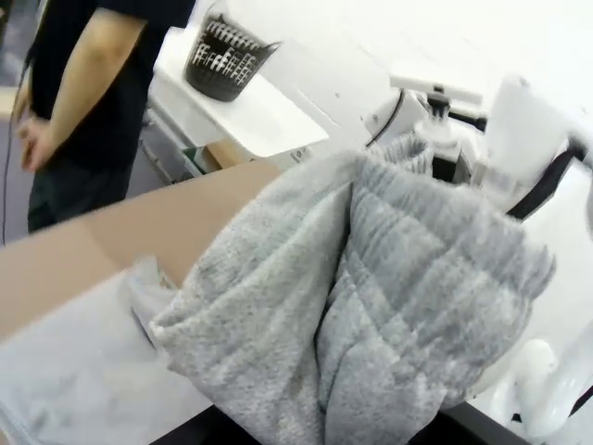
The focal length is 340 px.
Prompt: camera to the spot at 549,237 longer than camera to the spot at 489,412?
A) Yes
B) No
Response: A

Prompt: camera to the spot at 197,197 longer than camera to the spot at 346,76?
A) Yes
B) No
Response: B

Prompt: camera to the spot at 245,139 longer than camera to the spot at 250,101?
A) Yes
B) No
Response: B

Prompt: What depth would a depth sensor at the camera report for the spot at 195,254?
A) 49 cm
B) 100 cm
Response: A

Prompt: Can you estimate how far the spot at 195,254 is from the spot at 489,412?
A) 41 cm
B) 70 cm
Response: B

